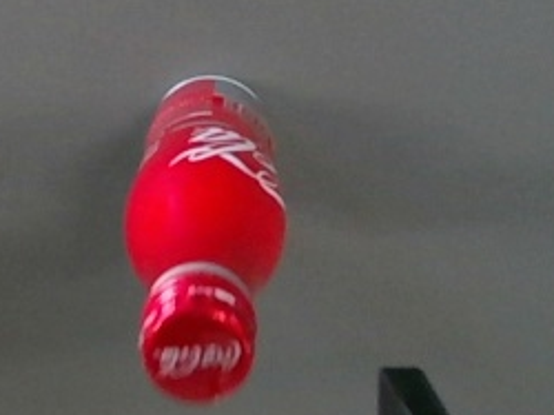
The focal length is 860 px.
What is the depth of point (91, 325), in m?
0.386
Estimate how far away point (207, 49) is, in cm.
35.8
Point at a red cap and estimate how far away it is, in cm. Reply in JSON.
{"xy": [198, 311], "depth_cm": 17.7}
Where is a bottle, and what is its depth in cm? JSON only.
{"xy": [202, 223], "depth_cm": 21.3}
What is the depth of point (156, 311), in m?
0.184
